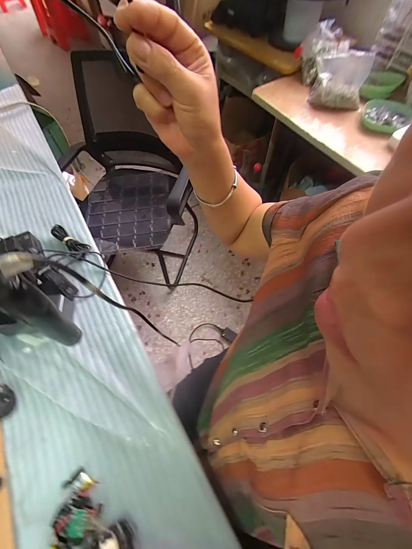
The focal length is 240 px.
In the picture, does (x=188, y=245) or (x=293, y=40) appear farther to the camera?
(x=188, y=245)

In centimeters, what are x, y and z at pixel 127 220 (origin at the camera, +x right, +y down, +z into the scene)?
(-33.5, -22.9, 103.6)

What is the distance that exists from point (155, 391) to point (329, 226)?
14.89 inches

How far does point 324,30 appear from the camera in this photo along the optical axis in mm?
766

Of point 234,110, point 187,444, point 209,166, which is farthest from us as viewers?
point 234,110

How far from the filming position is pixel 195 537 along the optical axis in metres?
0.337

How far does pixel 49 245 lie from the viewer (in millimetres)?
577

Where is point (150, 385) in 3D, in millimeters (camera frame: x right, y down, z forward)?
(-98, 197, 430)

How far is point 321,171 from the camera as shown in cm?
109.4

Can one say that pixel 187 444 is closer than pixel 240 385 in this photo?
No

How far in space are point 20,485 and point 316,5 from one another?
1.490 metres

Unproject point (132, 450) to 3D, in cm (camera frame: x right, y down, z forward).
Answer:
(-11.5, 27.8, 38.5)

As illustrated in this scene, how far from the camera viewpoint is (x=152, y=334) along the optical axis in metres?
1.187

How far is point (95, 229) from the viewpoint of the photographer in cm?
102.7

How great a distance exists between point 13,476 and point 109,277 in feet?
1.154

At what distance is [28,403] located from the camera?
1.361 ft

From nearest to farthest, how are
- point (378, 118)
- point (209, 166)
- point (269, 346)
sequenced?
point (269, 346) → point (209, 166) → point (378, 118)

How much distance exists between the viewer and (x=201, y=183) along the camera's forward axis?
0.323 meters

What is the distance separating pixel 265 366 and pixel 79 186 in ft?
4.925

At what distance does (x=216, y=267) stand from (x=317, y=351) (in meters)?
1.161

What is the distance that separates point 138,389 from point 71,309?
8.27 inches

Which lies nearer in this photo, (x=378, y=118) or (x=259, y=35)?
(x=378, y=118)

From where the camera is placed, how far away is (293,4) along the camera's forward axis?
814 millimetres
